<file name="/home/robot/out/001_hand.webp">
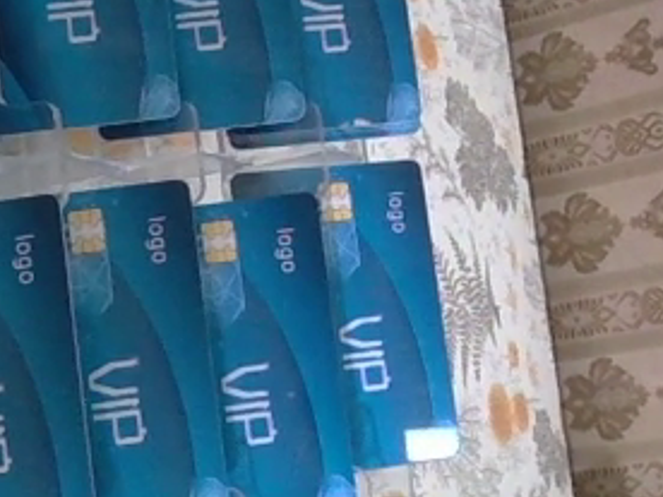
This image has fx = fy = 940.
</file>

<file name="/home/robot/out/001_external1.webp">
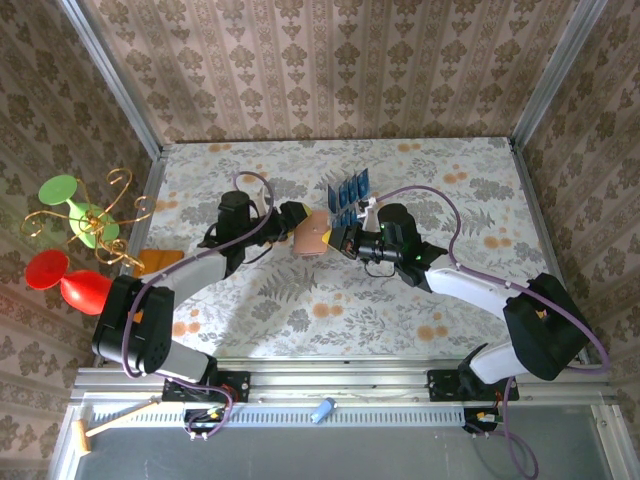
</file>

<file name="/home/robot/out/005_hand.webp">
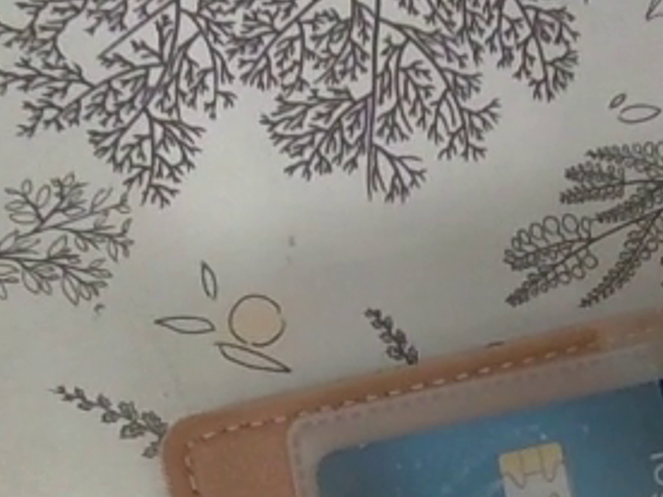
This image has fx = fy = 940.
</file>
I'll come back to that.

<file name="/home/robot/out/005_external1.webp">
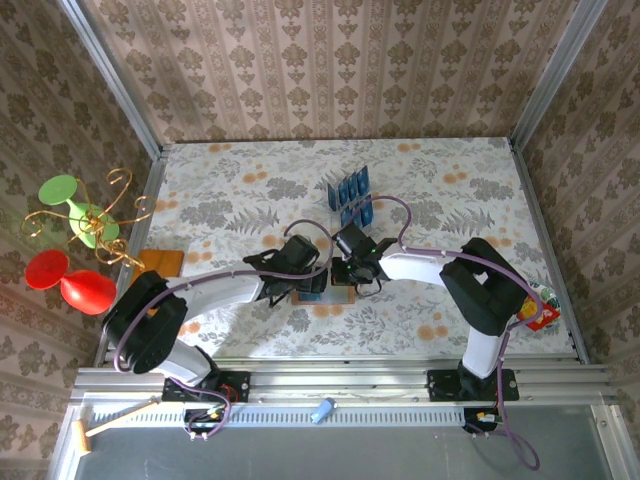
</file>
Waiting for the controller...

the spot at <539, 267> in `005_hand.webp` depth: 13.0 centimeters
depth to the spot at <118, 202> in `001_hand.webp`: 24.0 centimeters
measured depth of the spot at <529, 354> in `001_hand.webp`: 67.1 centimeters
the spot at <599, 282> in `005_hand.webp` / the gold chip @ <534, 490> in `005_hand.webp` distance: 3.1 centimeters
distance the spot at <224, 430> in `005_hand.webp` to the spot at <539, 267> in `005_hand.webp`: 4.9 centimeters
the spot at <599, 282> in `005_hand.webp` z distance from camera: 13.0 centimeters
